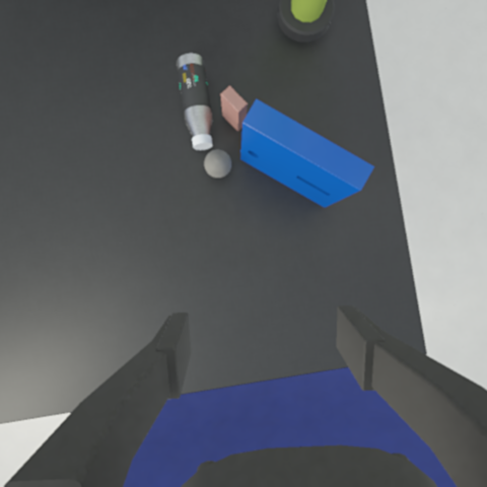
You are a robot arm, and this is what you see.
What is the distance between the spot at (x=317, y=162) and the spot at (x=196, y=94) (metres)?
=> 0.23 m
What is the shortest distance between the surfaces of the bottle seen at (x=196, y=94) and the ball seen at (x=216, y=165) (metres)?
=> 0.01 m
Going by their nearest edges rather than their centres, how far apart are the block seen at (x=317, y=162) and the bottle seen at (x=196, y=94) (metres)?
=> 0.05 m
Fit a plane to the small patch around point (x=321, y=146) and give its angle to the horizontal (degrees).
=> 0°
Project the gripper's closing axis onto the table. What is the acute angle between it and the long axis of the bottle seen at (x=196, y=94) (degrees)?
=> 84°
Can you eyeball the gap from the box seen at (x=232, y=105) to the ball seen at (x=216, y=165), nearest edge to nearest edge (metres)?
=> 0.05 m
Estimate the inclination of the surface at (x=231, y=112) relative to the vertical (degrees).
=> 1°
